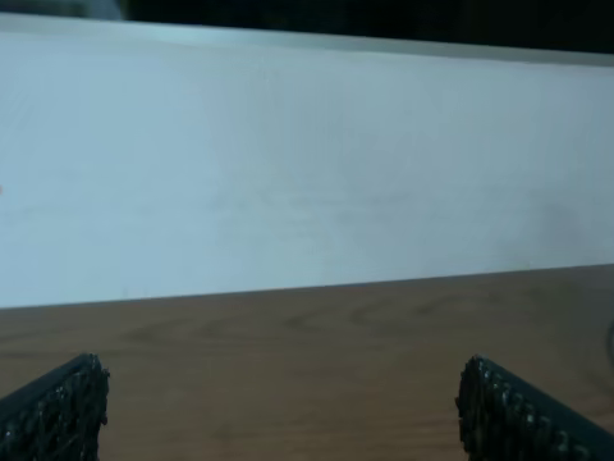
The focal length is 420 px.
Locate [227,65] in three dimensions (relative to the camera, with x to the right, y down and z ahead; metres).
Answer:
(-0.105, -0.215, 0.537)

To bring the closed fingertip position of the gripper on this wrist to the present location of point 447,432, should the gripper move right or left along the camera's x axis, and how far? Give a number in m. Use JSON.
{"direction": "right", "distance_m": 0.138}

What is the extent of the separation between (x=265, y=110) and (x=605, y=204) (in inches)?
26.37

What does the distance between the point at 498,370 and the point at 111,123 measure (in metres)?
0.546

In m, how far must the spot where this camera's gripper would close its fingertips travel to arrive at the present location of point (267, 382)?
0.377

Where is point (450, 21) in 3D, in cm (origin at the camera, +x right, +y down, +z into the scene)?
(22.6, -33.1, 66.4)

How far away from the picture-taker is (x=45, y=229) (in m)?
0.535

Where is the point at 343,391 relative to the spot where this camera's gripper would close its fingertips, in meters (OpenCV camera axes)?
(0.044, 0.137, 0.348)

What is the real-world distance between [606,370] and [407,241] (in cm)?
31.0

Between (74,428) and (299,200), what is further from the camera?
(299,200)

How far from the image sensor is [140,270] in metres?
0.588

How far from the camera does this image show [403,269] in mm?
717

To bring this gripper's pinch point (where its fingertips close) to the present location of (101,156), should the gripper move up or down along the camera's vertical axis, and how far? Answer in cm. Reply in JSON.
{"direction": "up", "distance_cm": 13.0}

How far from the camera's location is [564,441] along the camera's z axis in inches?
2.49

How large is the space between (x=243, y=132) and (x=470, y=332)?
41.2 cm

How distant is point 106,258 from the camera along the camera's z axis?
0.569 meters

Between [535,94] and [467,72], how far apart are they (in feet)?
0.445

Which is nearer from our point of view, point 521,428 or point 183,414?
point 521,428

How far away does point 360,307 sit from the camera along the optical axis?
62.2cm

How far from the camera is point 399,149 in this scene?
25.35 inches

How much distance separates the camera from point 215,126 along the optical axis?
0.556 metres

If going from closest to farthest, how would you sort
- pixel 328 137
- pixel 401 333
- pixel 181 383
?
pixel 181 383 → pixel 401 333 → pixel 328 137

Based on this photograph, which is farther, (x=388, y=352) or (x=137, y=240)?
(x=137, y=240)

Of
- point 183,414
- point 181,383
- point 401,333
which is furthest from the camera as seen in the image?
point 401,333

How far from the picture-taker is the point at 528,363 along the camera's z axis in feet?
1.694

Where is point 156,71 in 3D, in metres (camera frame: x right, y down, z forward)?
(-0.191, -0.202, 0.515)

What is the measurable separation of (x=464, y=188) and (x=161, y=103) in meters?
0.491
